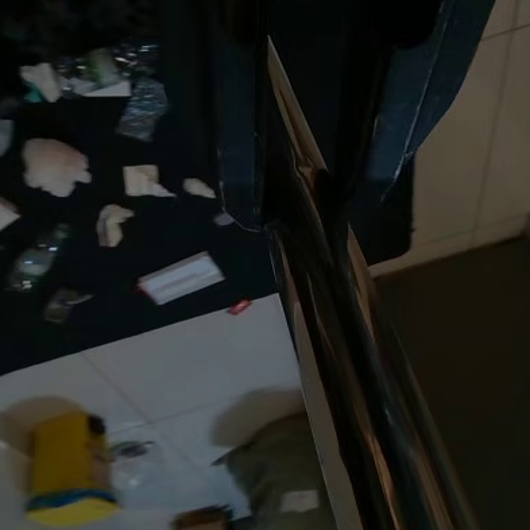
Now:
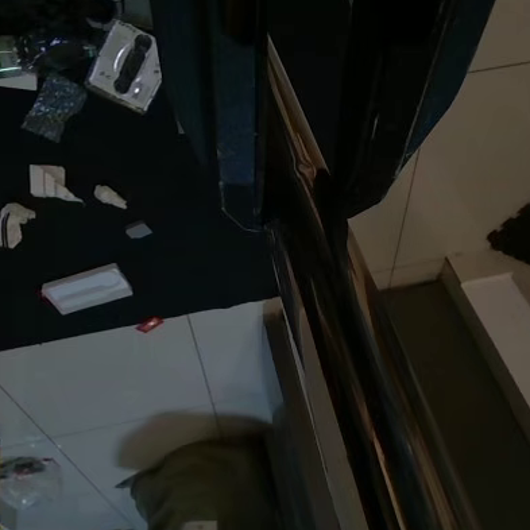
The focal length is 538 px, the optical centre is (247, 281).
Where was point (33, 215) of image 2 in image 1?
[130, 213]
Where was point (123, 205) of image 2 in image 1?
[211, 195]
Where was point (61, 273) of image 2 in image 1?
[156, 265]
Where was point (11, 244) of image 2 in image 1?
[112, 243]
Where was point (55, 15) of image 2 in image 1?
[146, 23]
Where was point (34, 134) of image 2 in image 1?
[128, 137]
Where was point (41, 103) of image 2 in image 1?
[133, 107]
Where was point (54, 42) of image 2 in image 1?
[144, 48]
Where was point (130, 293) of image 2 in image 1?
[221, 278]
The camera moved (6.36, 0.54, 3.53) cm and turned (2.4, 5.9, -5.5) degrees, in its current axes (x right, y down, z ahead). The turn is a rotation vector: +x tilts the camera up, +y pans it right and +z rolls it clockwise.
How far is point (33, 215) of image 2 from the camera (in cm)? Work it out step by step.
Same point in image 1: (130, 213)
Lens distortion: small
Corrected for the turn = (130, 213) rotated by (-2.4, -5.9, 5.5) degrees = (77, 220)
Disparity in x = 77 − 33 = 44 px
Pixels from centre = 77 − 247 = -170 px
Depth = (focal length × move right − pixels from centre × move ahead) ÷ disparity = (538 × 6.36 − (-170) × 3.53) ÷ 44 = (3421.68 − (-600.1)) ÷ 44 = 4021.78 ÷ 44 = 91.4 cm
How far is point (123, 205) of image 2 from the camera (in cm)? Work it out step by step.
Same point in image 1: (211, 195)
Lens distortion: small
Corrected for the turn = (211, 195) rotated by (-2.4, -5.9, 5.5) degrees = (163, 211)
Disparity in x = 163 − 123 = 40 px
Pixels from centre = 163 − 247 = -84 px
Depth = (focal length × move right − pixels from centre × move ahead) ÷ disparity = (538 × 6.36 − (-84) × 3.53) ÷ 40 = (3421.68 − (-296.52)) ÷ 40 = 3718.2 ÷ 40 = 93.0 cm
